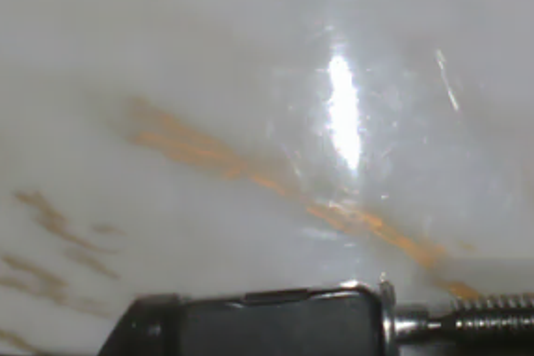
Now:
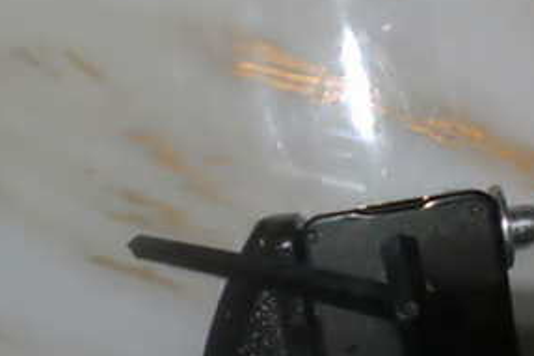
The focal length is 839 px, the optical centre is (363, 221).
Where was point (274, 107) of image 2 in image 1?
[169, 179]
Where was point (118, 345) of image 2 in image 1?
out of view
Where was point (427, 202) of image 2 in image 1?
[309, 295]
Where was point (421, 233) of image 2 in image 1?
[299, 326]
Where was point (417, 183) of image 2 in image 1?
[311, 270]
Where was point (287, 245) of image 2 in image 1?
[157, 330]
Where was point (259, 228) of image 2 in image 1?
[133, 309]
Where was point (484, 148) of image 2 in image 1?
[382, 239]
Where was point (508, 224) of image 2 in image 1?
[391, 325]
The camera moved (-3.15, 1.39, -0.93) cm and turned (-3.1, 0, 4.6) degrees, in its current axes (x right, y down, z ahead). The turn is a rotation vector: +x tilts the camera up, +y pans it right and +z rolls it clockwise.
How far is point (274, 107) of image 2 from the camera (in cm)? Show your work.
In image 1: (169, 179)
Lens distortion: small
Without the rotation = (169, 179) rotated by (3.1, 0, -4.6) degrees = (164, 149)
Parallax in x = 164 - 274 = -110 px
Pixels from centre = 164 - 363 = -199 px
Depth = (focal length * move right - pixels from centre * move ahead) / parallax = (839 * (-3.15) - (-199) * (-0.93)) / (-110) = (-2642.85 - 185.07) / (-110) = -2827.92 / (-110) = 25.7 cm
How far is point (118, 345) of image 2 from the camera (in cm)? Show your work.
In image 1: out of view, so can't triangulate
Depth by eye ≈ 26.1 cm
